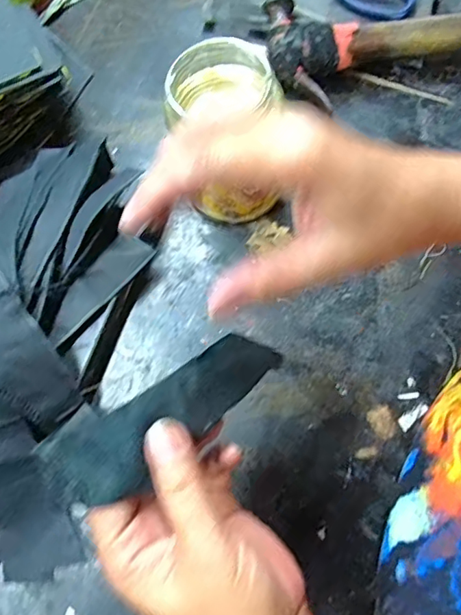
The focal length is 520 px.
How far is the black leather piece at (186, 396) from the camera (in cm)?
25.5
